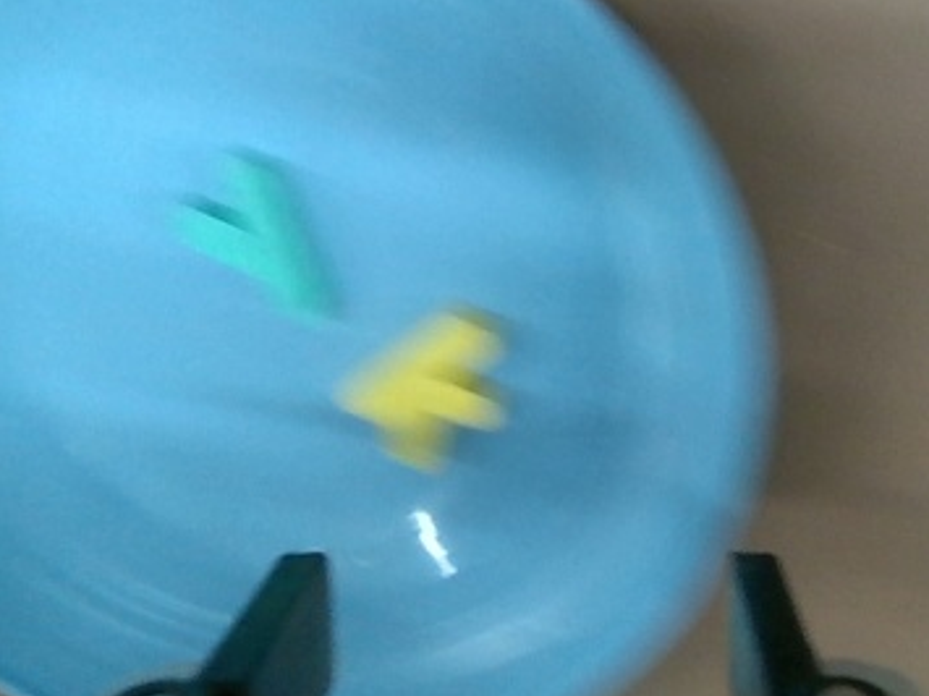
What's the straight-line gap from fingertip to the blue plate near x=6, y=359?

approximately 0.127 m

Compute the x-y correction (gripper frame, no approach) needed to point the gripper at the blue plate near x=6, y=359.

left by 0.114 m, up by 0.027 m

